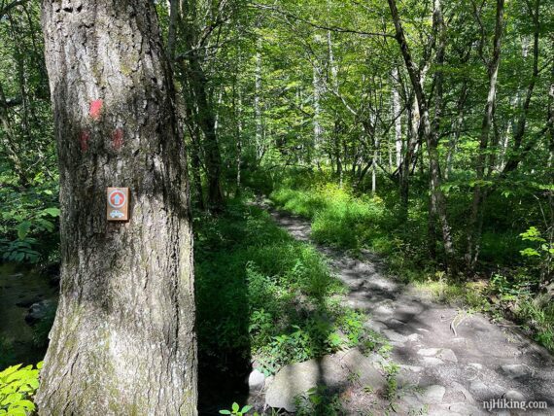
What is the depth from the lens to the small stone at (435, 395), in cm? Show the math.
Opposite edges: (421, 394), (444, 394)
Real span across the line of sight ≈ 24.0 cm
Span in the image = 444 - 421 = 23 px
Focal length ≈ 330 px
Distance from the camera = focal length × real span / span in the image = 330 × 24.0 / 23 = 344.3 cm
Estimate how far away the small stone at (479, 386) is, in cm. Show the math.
Opposite edges: (468, 387), (488, 387)
Real span across the line of sight ≈ 20.1 cm
Span in the image = 488 - 468 = 20 px
Distance from the camera = focal length × real span / span in the image = 330 × 20.1 / 20 = 331.7 cm
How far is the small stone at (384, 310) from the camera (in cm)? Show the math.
Opposite edges: (374, 309), (393, 310)
Real span across the line of sight ≈ 29.8 cm
Span in the image = √((393 - 374)² + (310 - 309)²) = 19 px
Distance from the camera = focal length × real span / span in the image = 330 × 29.8 / 19 = 517.6 cm
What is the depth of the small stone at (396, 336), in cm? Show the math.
Opposite edges: (382, 330), (406, 341)
Real span across the line of sight ≈ 34.6 cm
Span in the image = √((406 - 382)² + (341 - 330)²) = 26 px
Distance from the camera = focal length × real span / span in the image = 330 × 34.6 / 26 = 439.2 cm
